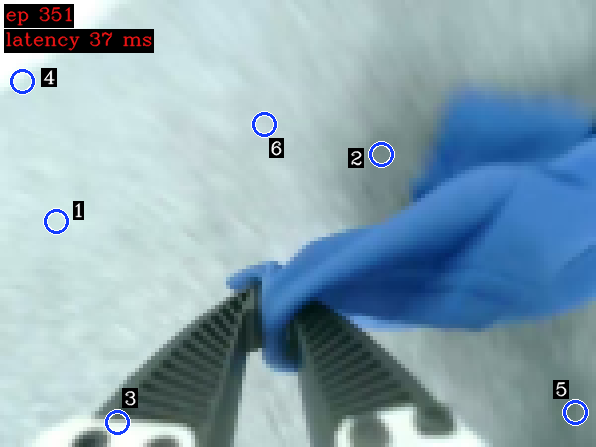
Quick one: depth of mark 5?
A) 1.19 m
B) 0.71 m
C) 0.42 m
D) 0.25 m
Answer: D
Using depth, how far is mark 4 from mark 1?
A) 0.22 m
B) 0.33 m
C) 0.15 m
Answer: C
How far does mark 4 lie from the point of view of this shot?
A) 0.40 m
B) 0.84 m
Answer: A
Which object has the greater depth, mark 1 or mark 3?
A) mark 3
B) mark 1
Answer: B
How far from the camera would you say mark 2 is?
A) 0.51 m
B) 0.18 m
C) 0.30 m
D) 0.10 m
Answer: C
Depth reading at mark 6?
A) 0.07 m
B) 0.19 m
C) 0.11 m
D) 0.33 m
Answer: D
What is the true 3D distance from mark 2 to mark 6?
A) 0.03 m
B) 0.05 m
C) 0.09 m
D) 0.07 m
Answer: C
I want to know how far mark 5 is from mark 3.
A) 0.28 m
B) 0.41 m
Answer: A
